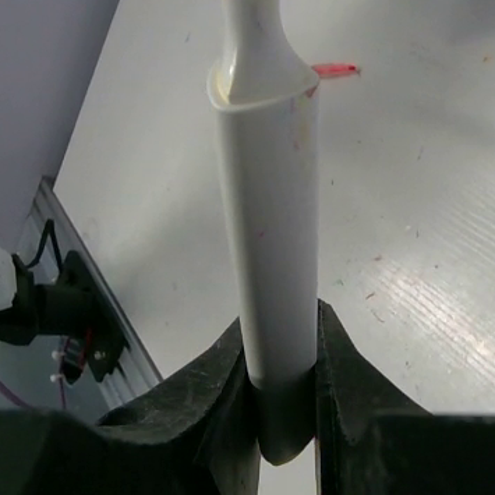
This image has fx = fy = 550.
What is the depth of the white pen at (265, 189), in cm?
7.4
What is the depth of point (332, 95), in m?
0.446
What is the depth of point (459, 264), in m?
0.349
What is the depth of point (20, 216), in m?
0.890
